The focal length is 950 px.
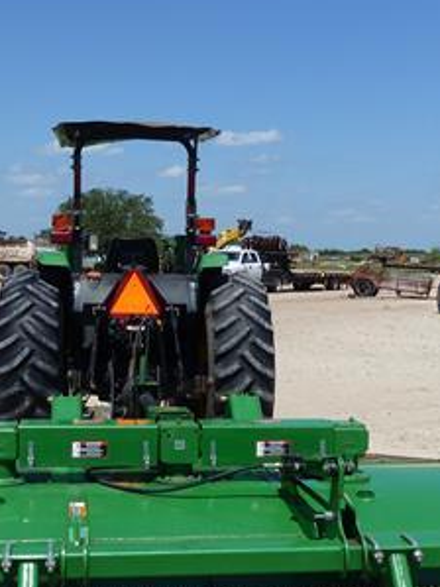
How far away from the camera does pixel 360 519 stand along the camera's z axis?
11.2 ft

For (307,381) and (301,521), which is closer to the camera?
(301,521)

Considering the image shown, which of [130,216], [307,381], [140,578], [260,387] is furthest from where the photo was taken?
[130,216]

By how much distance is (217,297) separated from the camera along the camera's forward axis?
232 inches

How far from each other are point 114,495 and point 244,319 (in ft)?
7.50

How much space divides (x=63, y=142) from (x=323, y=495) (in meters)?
3.69

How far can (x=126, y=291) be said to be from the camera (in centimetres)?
496

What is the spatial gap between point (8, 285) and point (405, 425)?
3750 millimetres

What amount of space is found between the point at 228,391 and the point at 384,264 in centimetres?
2499

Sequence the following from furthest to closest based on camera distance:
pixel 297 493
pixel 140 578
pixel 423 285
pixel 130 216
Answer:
pixel 423 285 > pixel 130 216 > pixel 297 493 > pixel 140 578

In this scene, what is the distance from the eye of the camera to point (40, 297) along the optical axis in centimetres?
588

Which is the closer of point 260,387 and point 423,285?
point 260,387

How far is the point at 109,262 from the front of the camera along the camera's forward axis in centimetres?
644

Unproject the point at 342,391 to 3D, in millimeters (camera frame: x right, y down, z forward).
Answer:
(1288, 1032, 9925)

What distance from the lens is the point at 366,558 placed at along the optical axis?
297 centimetres

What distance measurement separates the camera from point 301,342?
1469 centimetres

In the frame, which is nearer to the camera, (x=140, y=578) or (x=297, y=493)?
(x=140, y=578)

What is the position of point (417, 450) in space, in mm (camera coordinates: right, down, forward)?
(1485, 1181, 7081)

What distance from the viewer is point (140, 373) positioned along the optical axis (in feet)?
16.6

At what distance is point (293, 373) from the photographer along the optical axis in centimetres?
1133

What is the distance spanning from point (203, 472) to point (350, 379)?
723cm

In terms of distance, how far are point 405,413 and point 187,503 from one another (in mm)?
5503

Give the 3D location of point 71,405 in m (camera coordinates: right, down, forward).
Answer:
(-0.68, 0.51, 4.28)
